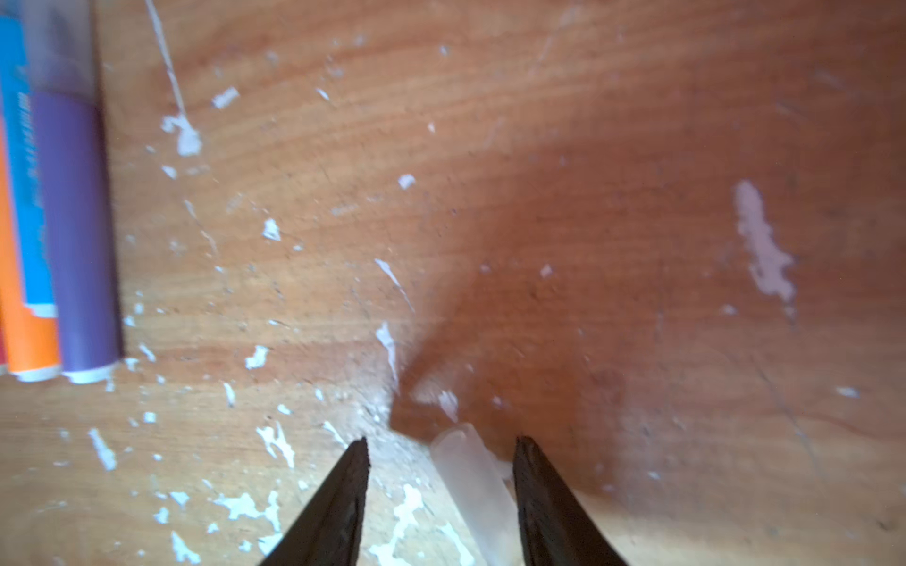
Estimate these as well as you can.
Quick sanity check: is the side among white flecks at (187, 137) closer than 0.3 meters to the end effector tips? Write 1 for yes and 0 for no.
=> 1
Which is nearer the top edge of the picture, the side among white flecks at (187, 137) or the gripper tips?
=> the side among white flecks at (187, 137)
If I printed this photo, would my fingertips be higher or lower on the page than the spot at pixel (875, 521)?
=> higher
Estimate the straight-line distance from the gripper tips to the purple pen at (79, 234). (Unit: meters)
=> 0.150 meters
